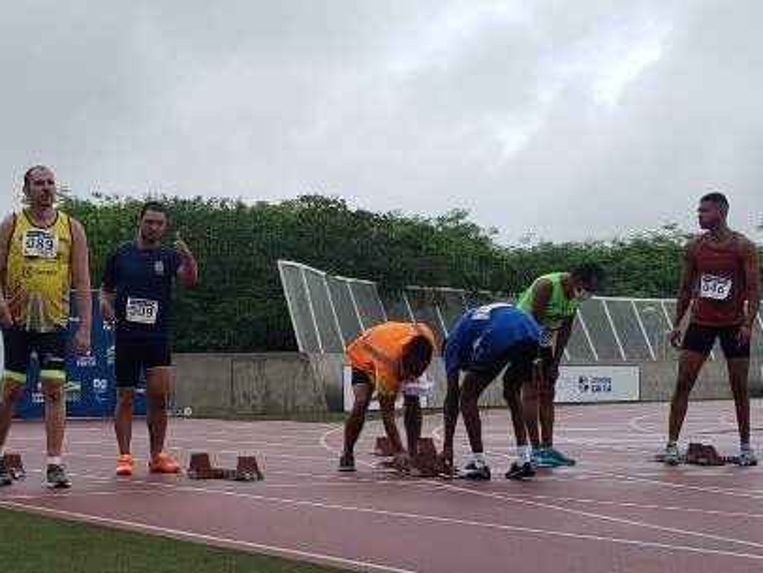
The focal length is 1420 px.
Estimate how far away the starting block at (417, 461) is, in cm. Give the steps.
Opposite edges: (384, 464), (440, 464)
True size ~ 36.3 cm
Size in the image = 440 - 384 = 56 px
Distance from the camera = focal length * true size / size in the image = 1420 * 36.3 / 56 = 920.5 cm
